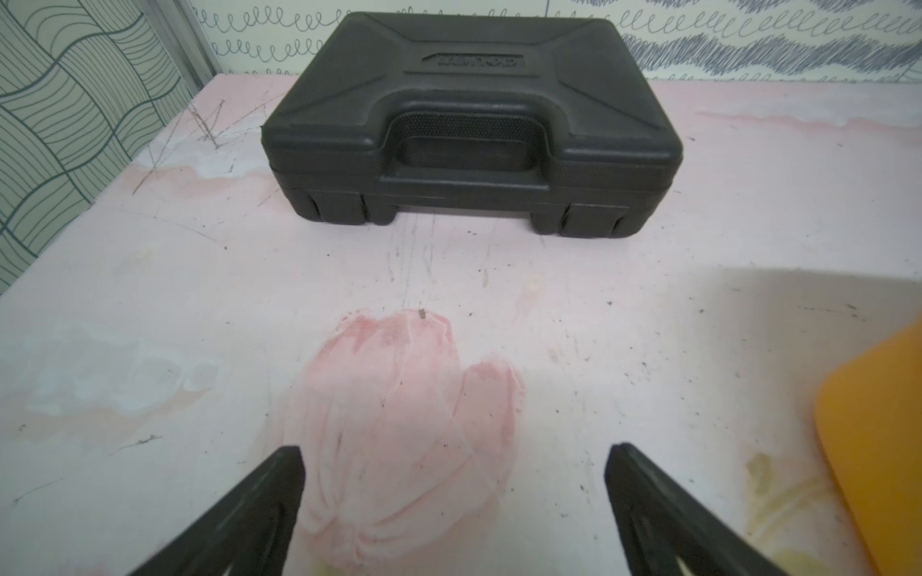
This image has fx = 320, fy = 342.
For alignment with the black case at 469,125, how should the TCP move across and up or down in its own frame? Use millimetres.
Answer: 9 to the right and 78 up
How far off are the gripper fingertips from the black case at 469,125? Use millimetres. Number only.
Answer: 173
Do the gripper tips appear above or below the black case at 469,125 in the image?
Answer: below
